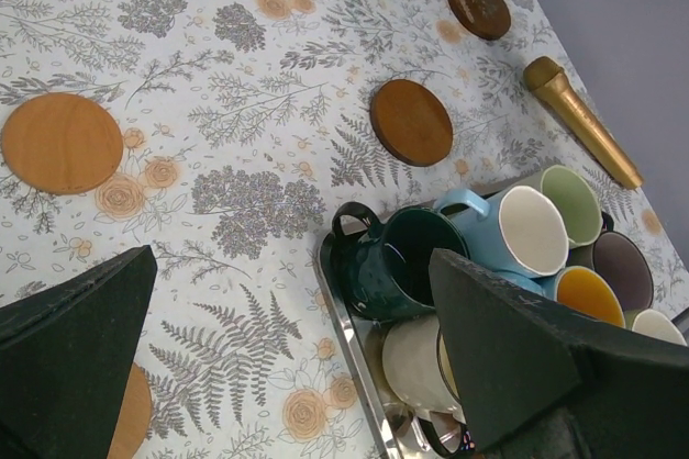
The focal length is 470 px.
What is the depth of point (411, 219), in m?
0.413
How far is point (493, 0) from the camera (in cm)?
70.4
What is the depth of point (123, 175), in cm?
40.0
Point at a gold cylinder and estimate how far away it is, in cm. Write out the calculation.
Position in the image: (582, 119)
Edge pixels: (530, 63), (642, 181)
Apparent size = √((642 - 530)² + (181 - 63)²) = 163 px
Actual size ≈ 23.5 cm
Depth = focal length × actual size / apparent size = 470 × 23.5 / 163 = 67.8 cm
